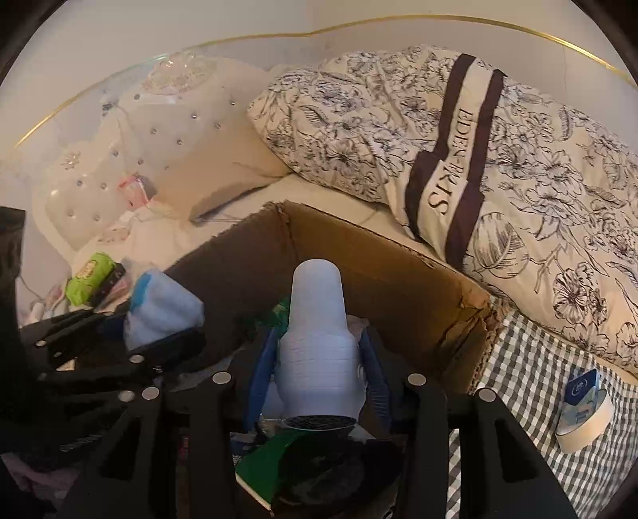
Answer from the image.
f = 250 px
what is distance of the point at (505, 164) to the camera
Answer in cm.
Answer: In this image, the depth of the point at (505, 164) is roughly 35.2 centimetres.
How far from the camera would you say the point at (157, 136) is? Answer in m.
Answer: From the viewpoint of this photo, the point at (157, 136) is 0.686 metres away.
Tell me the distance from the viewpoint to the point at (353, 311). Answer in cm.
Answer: The depth of the point at (353, 311) is 25.3 centimetres.
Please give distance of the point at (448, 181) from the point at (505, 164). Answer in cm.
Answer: The Euclidean distance from the point at (448, 181) to the point at (505, 164) measures 20.9 centimetres.
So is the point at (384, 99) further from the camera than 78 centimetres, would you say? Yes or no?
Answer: No
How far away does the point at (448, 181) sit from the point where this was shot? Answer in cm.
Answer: In camera coordinates, the point at (448, 181) has a depth of 30.0 centimetres.
